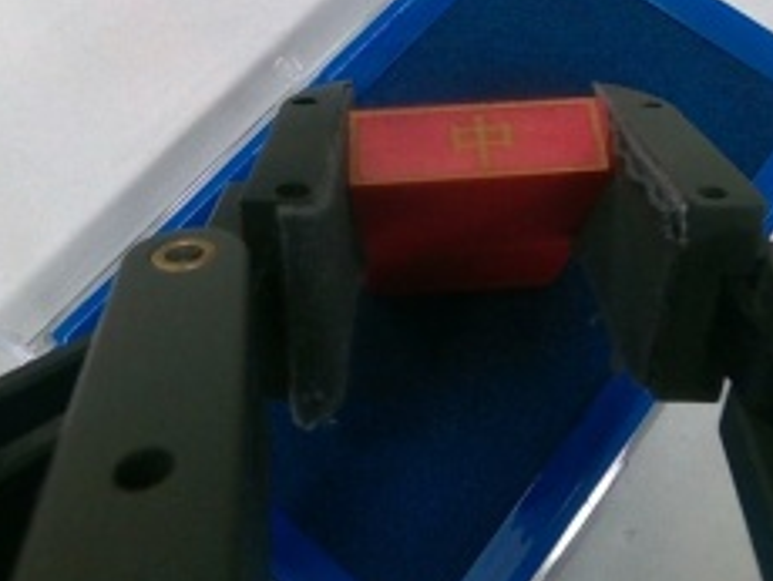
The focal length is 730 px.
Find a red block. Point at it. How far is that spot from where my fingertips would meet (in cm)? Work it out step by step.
Where the fingertips would meet: pixel (452, 183), depth ≈ 10.8 cm
Red block: pixel (478, 193), depth ≈ 8.5 cm
Forward = object depth - fingertip depth = 8.5 - 10.8 = -2.3 cm
Right of the fingertips ≈ 0.2 cm
Down from the fingertips ≈ 0.2 cm
Distance = √(forward² + right² + down²) = √((-2.3)² + 0.2² + 0.2²) = 2.3 cm
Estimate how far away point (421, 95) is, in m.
0.138
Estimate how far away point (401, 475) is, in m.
0.113
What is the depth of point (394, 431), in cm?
11.5
